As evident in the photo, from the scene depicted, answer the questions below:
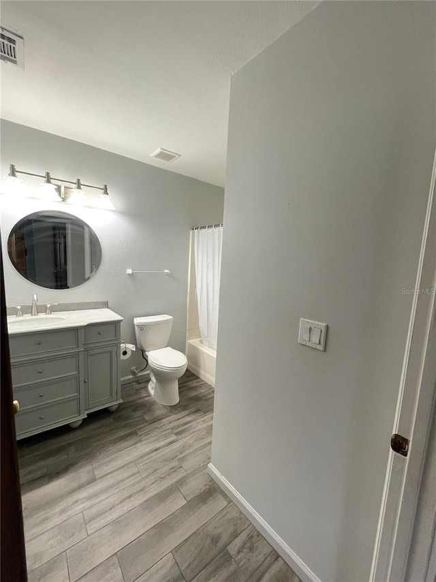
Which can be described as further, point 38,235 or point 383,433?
point 38,235

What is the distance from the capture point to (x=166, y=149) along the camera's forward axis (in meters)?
2.17

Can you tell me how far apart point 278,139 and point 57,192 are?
1.91 m

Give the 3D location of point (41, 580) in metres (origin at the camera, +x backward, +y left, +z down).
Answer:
(-1.01, 0.77, 1.26)

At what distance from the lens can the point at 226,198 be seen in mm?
1385

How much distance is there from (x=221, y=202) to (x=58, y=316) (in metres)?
2.41

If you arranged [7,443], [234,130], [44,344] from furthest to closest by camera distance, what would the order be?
[44,344]
[234,130]
[7,443]

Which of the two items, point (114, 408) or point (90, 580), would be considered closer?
point (90, 580)

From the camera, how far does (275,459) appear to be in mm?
1161

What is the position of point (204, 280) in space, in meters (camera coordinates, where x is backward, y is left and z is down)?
(-2.81, 0.16, -0.12)

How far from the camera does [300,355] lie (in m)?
1.03

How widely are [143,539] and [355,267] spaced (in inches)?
64.9

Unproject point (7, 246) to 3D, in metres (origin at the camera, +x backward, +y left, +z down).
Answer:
(-1.91, 1.72, -0.36)

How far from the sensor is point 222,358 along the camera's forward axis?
1.46m

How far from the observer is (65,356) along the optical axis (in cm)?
178

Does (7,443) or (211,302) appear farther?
(211,302)

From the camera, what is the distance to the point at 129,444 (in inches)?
70.7

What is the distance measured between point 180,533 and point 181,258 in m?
2.43

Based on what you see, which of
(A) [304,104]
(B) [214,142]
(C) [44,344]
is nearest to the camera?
(A) [304,104]

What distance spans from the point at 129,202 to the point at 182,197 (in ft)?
2.18

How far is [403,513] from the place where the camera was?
636 mm

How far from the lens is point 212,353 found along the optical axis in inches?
109

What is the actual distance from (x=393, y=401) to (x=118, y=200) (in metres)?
2.62
